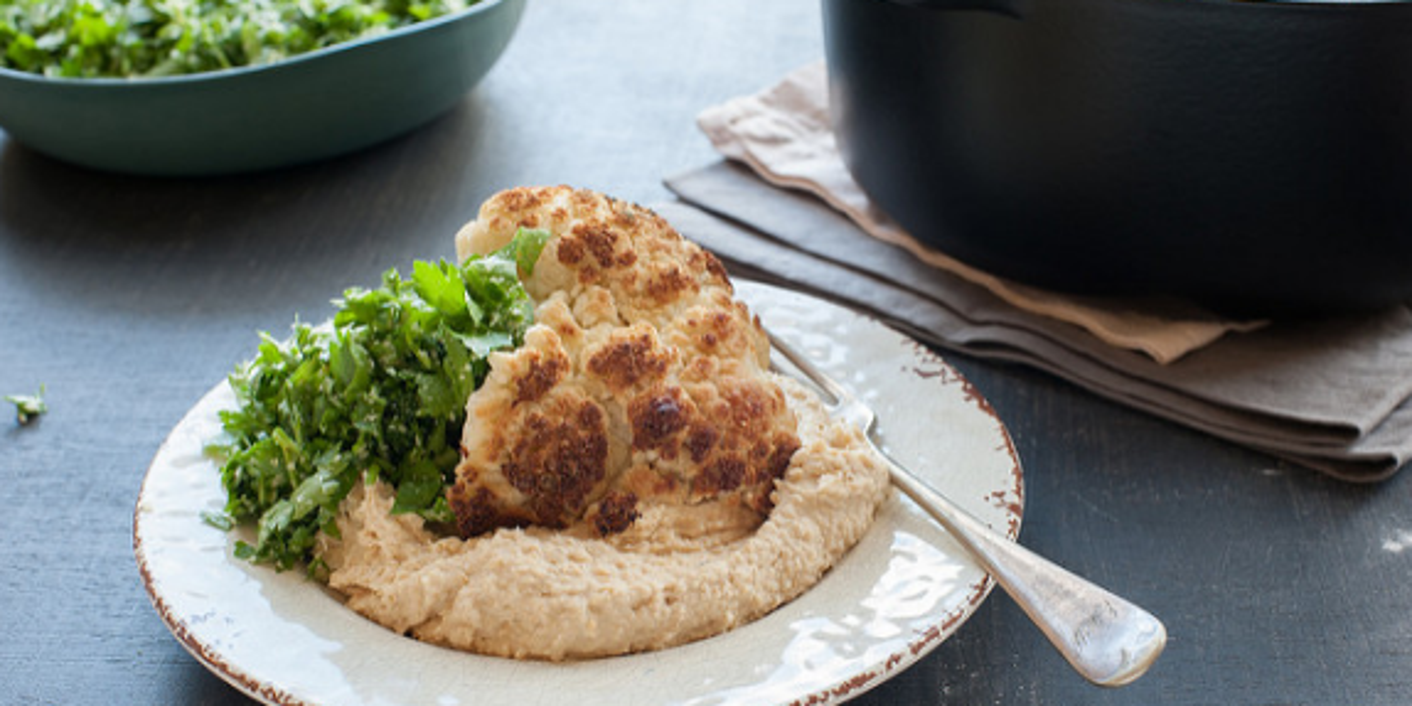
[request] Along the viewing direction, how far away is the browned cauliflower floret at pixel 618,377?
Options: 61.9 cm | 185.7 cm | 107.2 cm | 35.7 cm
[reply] 61.9 cm
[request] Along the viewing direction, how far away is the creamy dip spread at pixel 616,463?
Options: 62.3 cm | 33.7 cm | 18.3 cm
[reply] 62.3 cm
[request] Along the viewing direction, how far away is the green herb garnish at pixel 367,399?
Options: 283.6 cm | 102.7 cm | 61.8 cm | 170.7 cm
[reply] 61.8 cm
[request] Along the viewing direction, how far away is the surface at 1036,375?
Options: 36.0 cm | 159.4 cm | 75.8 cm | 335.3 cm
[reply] 75.8 cm
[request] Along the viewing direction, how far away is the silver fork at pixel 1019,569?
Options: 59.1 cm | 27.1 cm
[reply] 59.1 cm
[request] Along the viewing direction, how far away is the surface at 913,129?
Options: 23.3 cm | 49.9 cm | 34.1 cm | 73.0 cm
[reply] 73.0 cm
